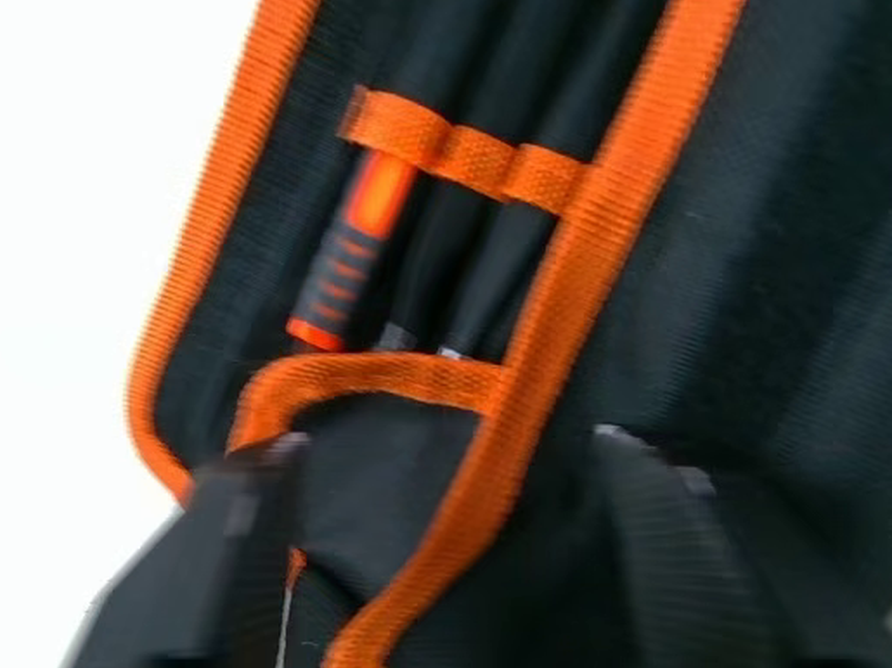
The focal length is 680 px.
From one end to the other, the orange-and-black handle @ (368,211) is roughly 3.8 cm.
Relative to the camera, the orange-and-black handle @ (368,211) sits at a depth of 12.2 cm.
